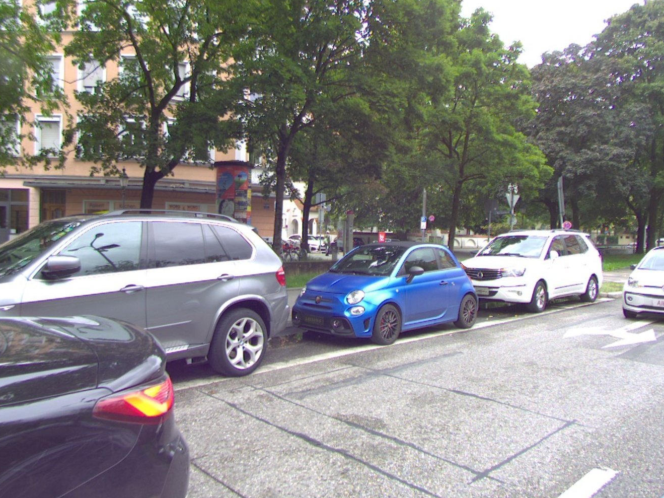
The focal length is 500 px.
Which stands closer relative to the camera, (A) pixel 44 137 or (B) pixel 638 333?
(B) pixel 638 333

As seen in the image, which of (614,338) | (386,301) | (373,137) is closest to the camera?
(386,301)

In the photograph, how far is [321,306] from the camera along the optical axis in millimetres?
7414

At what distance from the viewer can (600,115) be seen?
30279 mm

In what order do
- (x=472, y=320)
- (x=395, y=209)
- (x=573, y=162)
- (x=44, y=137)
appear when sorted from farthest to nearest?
(x=395, y=209), (x=573, y=162), (x=44, y=137), (x=472, y=320)

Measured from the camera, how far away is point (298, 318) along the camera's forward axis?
7767 millimetres

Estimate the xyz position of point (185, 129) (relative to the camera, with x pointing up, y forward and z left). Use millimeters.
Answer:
(2957, 12510, 3787)

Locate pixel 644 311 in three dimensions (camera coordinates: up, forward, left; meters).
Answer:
(-1.18, 10.53, -6.11)

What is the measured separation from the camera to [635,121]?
99.7ft

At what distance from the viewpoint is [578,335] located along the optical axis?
851cm

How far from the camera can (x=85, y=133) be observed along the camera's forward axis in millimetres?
18841

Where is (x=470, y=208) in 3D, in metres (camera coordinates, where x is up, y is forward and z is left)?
(3.93, 51.45, -13.70)

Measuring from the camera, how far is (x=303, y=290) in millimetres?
7967

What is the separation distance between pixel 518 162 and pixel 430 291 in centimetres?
1501

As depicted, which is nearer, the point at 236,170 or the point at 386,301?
the point at 386,301

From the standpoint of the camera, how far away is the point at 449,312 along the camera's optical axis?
861 cm

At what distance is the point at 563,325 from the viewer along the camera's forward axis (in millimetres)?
9276

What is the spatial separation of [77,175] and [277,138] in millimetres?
18835

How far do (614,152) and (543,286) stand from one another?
21757 mm

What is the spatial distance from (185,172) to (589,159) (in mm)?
23195

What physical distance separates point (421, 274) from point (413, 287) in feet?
1.05

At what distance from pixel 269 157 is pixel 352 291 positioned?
10.6 metres

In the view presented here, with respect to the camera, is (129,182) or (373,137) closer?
(373,137)
